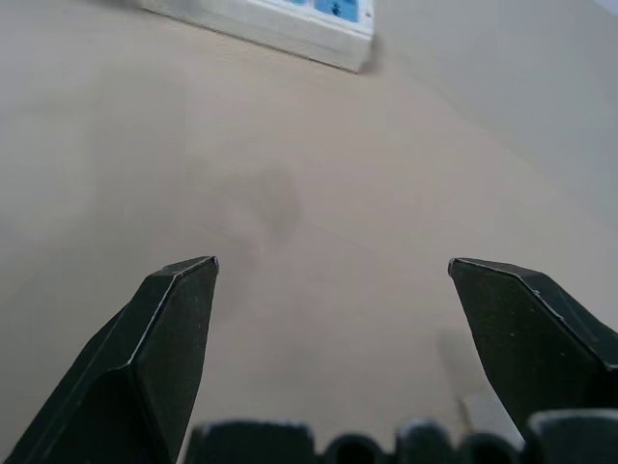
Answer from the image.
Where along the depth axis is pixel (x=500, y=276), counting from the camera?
Looks like 3.1 inches.
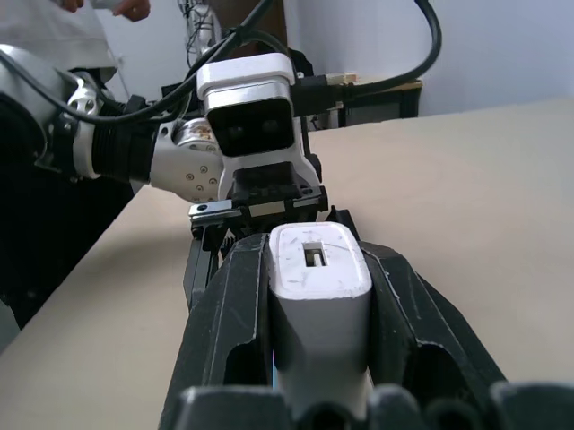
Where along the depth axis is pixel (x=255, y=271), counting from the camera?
Looks like 2.8 inches.
